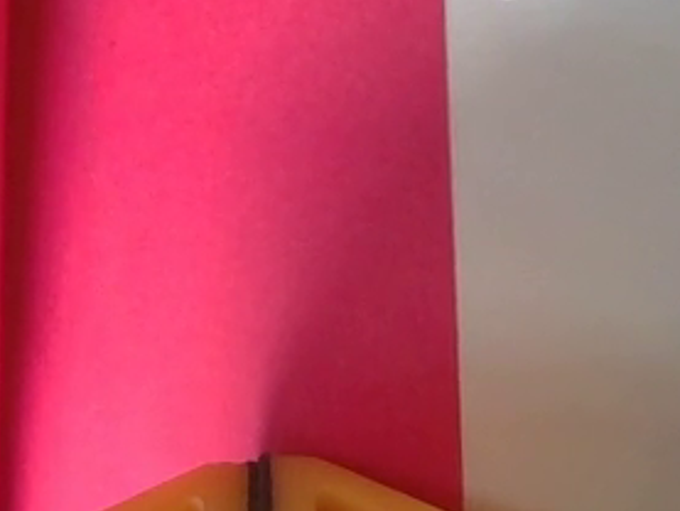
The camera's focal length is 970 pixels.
Which is closer to the camera if you compare the point at (x=52, y=460) and the point at (x=526, y=404)?
Closer: the point at (x=526, y=404)
Which is closer to where the photo was taken from, the point at (x=602, y=499) or the point at (x=65, y=308)?
The point at (x=602, y=499) is nearer the lens.
Is distance camera to the point at (x=204, y=114) smaller than 200 millimetres?
yep
The point at (x=143, y=499) closer than 200 millimetres to the lens?
yep
The point at (x=560, y=114) is less than 200 millimetres from camera, true?
yep
